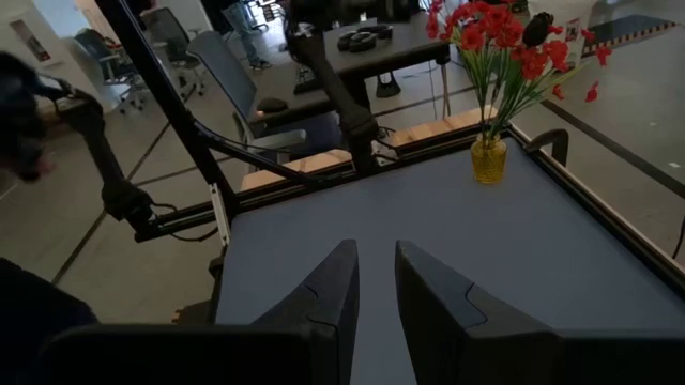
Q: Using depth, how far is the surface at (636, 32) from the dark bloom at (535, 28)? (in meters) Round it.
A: 3.5
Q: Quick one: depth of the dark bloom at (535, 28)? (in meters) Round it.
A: 0.6
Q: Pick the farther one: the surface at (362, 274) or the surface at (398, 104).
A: surface at (398, 104)
